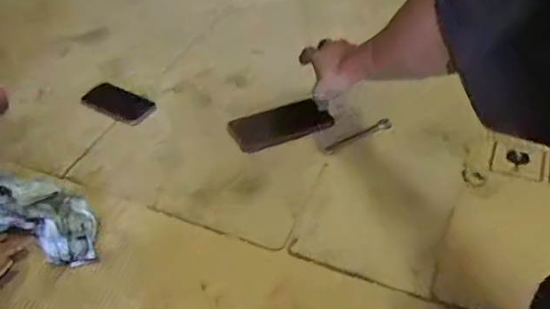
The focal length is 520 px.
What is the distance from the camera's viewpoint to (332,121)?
2.778ft

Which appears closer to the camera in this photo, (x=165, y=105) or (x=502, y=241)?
(x=502, y=241)

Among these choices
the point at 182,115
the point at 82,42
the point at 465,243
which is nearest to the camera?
the point at 465,243

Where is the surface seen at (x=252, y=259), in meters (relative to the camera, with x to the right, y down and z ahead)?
(-0.030, 0.137, 0.667)

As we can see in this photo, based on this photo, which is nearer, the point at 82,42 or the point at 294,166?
the point at 294,166

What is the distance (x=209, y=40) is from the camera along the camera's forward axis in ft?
3.459

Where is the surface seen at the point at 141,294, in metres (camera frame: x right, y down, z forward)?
(-0.166, 0.175, 0.614)

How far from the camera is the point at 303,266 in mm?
653

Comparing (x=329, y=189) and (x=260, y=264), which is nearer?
(x=260, y=264)

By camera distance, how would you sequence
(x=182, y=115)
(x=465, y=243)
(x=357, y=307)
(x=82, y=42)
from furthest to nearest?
(x=82, y=42), (x=182, y=115), (x=465, y=243), (x=357, y=307)

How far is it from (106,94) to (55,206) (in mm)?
273

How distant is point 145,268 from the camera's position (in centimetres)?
64.5

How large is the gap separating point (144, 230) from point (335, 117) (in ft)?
1.156

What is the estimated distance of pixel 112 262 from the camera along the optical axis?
64.5 centimetres

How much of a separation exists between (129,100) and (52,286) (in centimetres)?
38.6

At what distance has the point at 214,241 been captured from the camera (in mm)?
690

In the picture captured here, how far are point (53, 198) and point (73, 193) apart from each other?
0.102ft

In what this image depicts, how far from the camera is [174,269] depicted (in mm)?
646

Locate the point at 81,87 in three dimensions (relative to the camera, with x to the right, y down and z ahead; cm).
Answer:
(-36.9, -12.9, 95.5)

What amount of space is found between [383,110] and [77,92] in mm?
551

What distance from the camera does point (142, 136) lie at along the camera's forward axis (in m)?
0.833

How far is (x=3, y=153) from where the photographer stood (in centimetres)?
77.5

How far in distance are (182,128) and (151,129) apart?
0.052m
